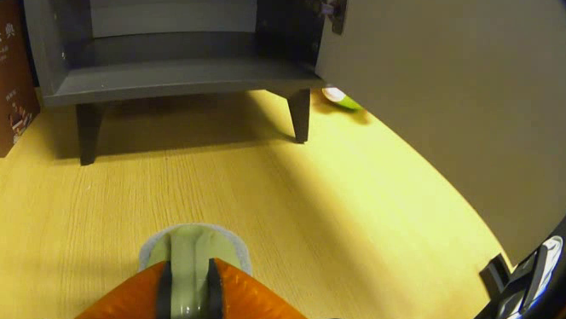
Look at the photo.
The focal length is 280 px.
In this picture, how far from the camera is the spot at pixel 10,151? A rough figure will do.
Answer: It's 263 mm away.
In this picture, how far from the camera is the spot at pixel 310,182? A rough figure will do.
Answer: It's 375 mm away.
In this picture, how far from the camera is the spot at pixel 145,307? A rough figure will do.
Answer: It's 86 mm away.
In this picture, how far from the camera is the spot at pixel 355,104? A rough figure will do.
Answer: It's 553 mm away.
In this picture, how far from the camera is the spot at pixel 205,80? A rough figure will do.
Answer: It's 282 mm away.
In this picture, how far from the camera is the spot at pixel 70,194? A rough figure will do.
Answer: It's 254 mm away.
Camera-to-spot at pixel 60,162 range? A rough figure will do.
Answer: That's 285 mm.
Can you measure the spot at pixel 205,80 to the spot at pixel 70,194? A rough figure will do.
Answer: Around 230 mm, point to point.
